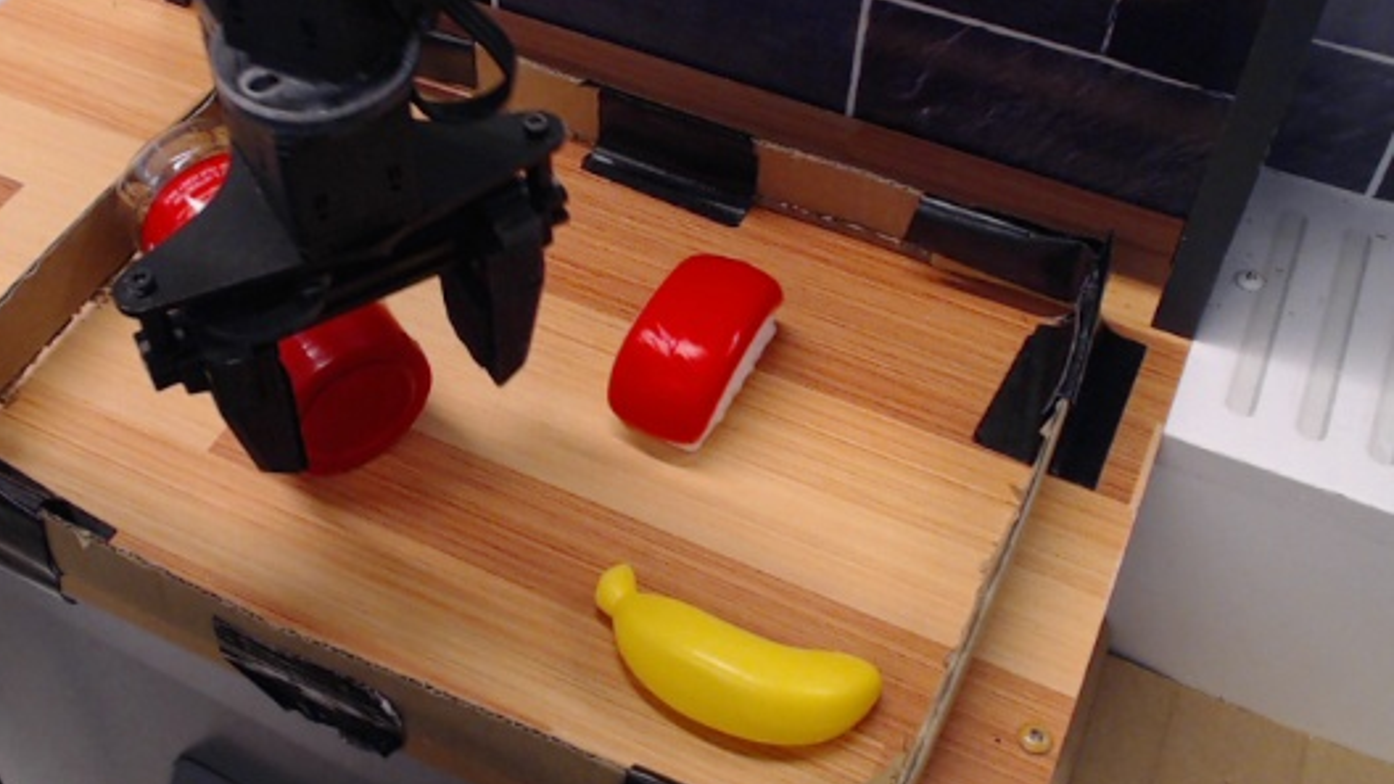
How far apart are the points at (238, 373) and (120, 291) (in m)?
0.030
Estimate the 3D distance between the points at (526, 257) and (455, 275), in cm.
3.0
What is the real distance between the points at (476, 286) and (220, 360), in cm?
6.7
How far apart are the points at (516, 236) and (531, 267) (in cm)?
1.2
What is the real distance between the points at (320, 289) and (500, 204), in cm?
4.5
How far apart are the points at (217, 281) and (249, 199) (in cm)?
2.4
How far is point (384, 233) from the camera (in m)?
0.338
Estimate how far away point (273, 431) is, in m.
0.360
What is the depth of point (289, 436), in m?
0.365
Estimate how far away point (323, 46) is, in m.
0.293
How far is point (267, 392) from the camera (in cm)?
35.0
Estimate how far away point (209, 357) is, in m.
0.336
